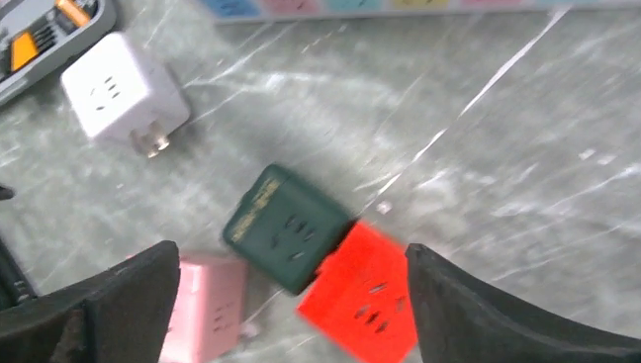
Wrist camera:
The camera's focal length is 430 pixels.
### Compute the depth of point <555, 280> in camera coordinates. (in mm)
251

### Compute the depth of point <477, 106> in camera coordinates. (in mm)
274

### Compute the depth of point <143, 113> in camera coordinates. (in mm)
285

